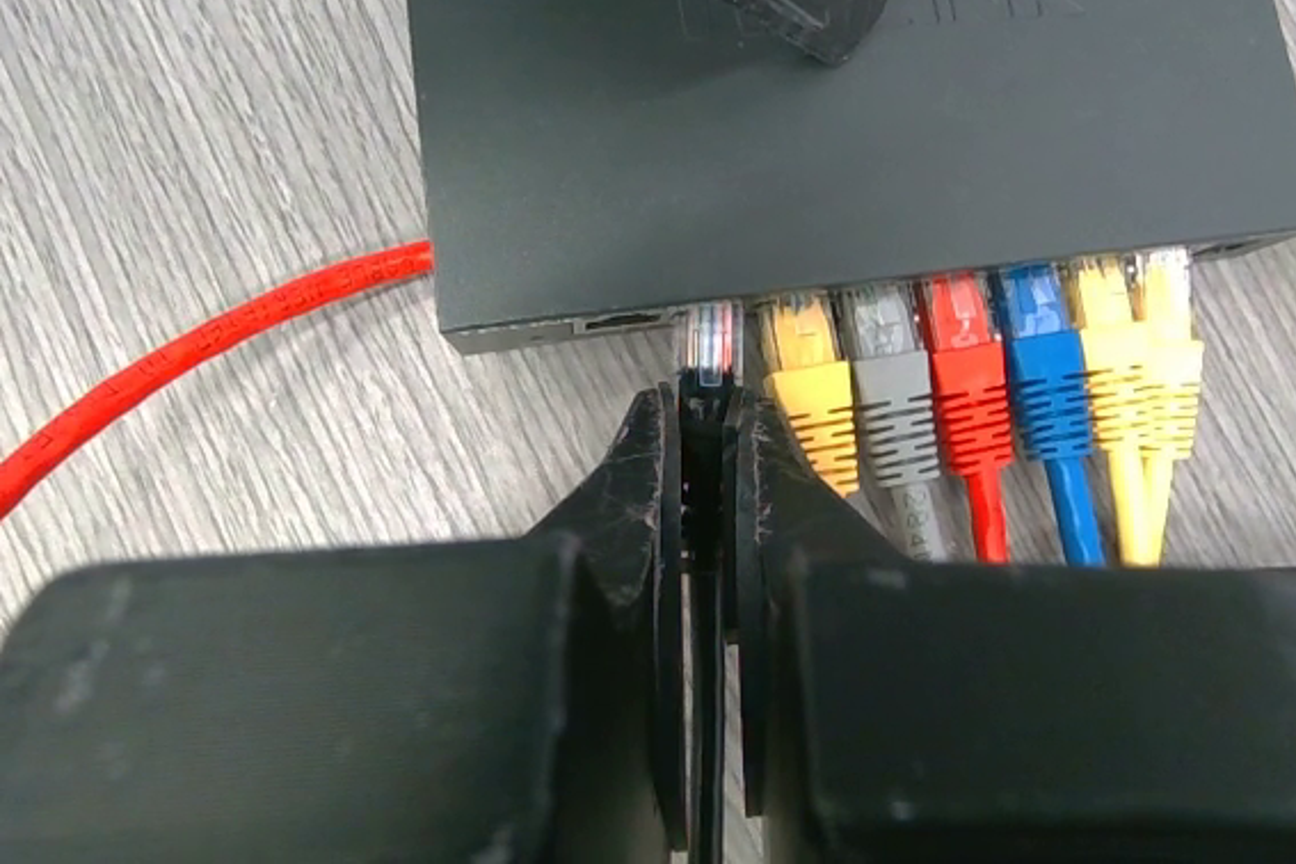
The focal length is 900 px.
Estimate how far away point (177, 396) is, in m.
0.162
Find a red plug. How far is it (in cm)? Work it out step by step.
Pixel: (968, 360)
Edge pixels: (937, 423), (1008, 414)
Span in the image = √((1008 - 937)² + (423 - 414)²) = 72 px
True span ≈ 1.3 cm
Distance = focal length × true span / span in the image = 900 × 1.3 / 72 = 16.2 cm
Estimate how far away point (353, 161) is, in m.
0.171
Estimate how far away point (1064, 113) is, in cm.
15.7
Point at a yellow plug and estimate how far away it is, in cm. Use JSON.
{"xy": [810, 382], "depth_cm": 14.6}
